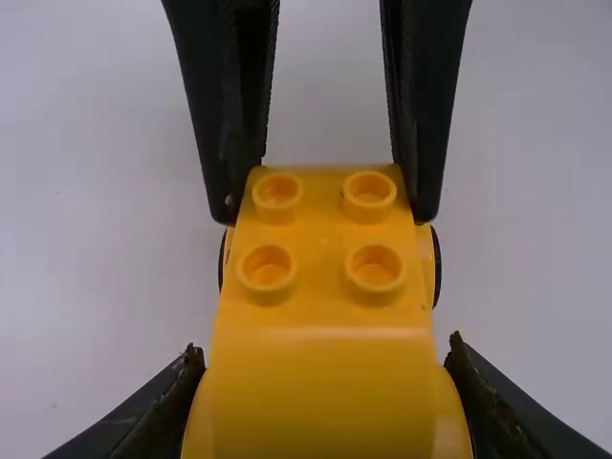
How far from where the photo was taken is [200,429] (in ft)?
0.22

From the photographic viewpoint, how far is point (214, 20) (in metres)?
0.06

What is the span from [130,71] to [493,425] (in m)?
0.24

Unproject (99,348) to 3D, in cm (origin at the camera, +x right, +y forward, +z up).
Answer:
(-6.7, 11.6, -3.6)

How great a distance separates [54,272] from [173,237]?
1.68 inches

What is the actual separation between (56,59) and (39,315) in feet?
0.59

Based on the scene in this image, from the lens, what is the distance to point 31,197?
0.511 feet

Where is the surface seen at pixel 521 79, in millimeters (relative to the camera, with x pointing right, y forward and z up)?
(110, 195, 81)

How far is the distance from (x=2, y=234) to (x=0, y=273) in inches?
0.78

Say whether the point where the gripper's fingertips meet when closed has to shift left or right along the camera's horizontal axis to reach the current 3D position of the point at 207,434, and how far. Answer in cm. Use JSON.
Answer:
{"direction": "left", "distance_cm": 2.0}

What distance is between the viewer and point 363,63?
210 mm

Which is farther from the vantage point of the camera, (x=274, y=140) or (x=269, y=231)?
(x=274, y=140)

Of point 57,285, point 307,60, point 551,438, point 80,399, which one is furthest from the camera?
point 307,60

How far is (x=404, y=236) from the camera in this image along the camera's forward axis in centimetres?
6.7

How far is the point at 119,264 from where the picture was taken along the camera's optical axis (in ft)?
0.44

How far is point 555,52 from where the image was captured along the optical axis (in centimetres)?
21.1

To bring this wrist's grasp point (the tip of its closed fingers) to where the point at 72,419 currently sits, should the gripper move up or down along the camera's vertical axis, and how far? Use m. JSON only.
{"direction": "down", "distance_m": 0.018}

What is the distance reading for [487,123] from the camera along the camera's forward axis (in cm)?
17.5

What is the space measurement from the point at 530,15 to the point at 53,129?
28.9 centimetres

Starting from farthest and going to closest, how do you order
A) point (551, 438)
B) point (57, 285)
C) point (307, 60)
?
point (307, 60)
point (57, 285)
point (551, 438)

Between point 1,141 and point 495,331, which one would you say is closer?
point 495,331

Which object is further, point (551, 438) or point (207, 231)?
point (207, 231)

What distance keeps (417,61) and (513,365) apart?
3.61 inches

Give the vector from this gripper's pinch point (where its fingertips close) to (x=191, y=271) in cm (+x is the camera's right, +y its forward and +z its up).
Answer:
(-4.4, 3.7, 2.1)

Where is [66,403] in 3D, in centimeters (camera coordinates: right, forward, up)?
(-7.1, 10.6, -4.9)

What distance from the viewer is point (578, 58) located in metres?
0.21

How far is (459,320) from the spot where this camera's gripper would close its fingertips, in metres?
0.05
